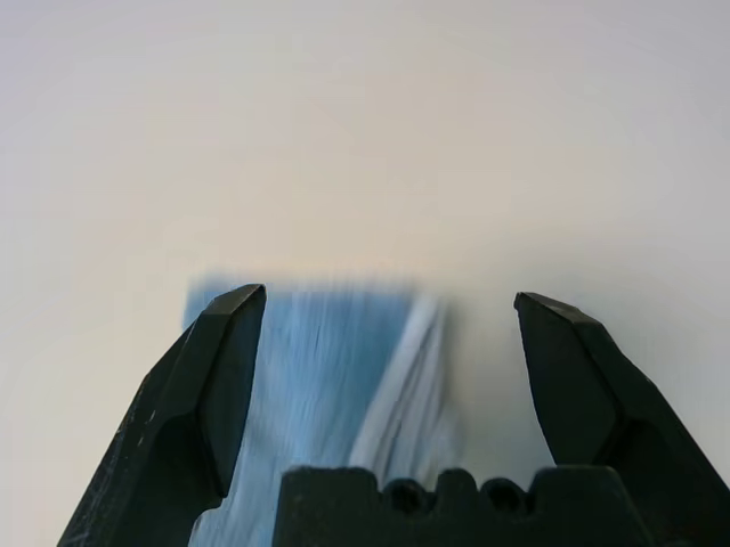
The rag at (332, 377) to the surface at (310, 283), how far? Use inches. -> 1.9in
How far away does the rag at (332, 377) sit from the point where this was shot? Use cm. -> 19.9cm
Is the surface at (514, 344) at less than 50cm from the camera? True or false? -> True
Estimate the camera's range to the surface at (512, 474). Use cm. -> 17.5cm
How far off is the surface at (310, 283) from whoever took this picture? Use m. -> 0.218m
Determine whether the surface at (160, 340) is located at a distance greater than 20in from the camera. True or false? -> False
